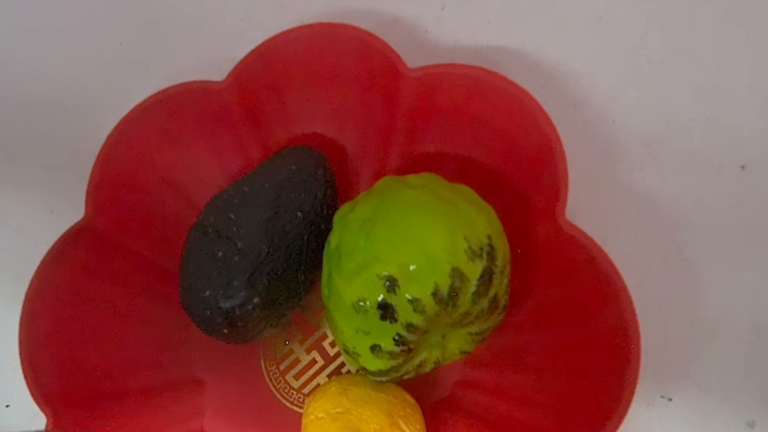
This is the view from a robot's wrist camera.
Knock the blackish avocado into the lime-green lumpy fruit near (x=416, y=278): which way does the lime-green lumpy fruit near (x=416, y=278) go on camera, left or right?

right

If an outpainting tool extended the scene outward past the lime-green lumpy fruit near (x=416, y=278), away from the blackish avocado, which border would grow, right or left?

right

